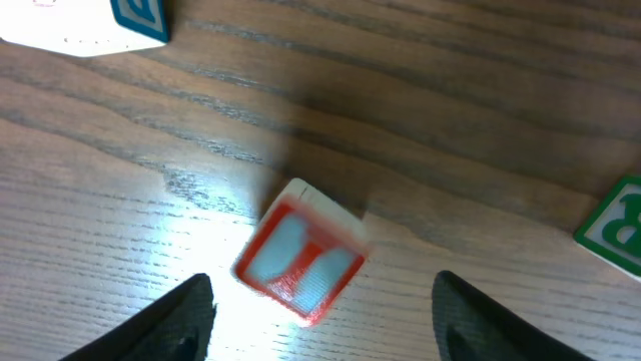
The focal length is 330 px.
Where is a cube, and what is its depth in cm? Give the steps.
Location: (303, 256)
Opposite edges: (261, 222), (347, 284)
Apparent span = √((347 − 261)² + (284 − 222)²) = 106 px
True span ≈ 3.1 cm
Distance = focal length × true span ÷ apparent span = 330 × 3.1 ÷ 106 = 9.7 cm
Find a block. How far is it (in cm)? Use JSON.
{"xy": [81, 28], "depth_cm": 8.2}
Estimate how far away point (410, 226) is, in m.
0.121
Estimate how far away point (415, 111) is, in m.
0.112
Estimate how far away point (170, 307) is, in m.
0.072
